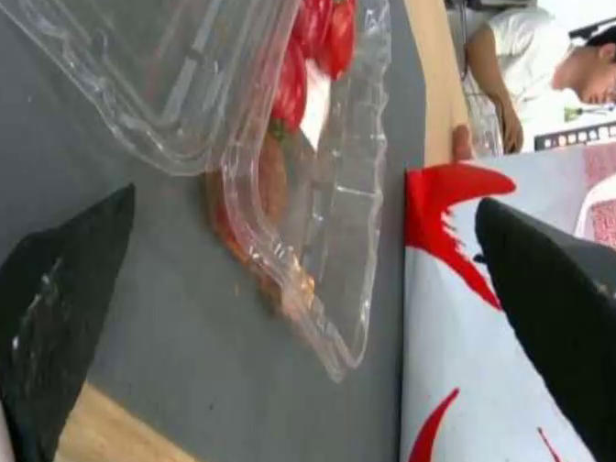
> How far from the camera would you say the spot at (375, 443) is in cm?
27.5 centimetres
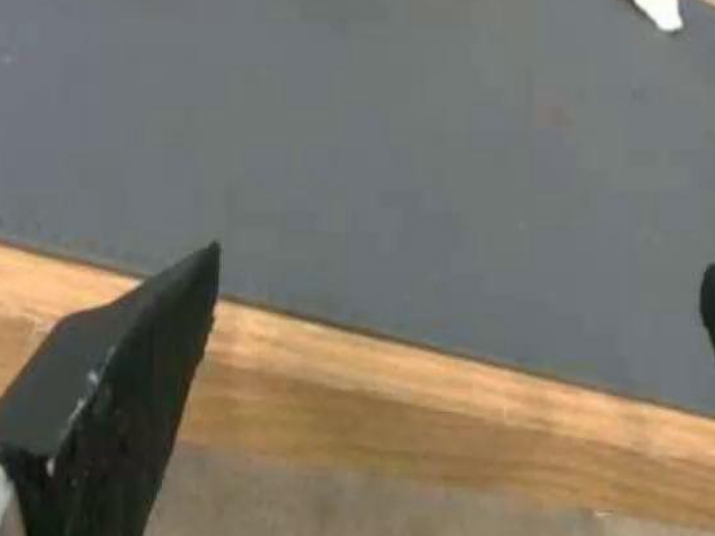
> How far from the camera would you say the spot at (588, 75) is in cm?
29.5 centimetres
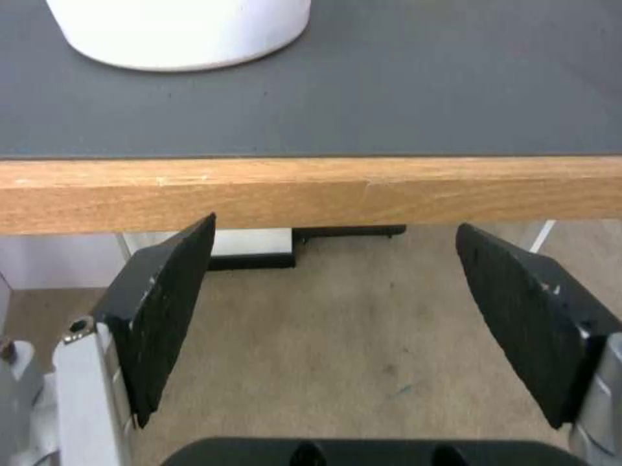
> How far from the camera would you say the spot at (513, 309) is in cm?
9.4 centimetres
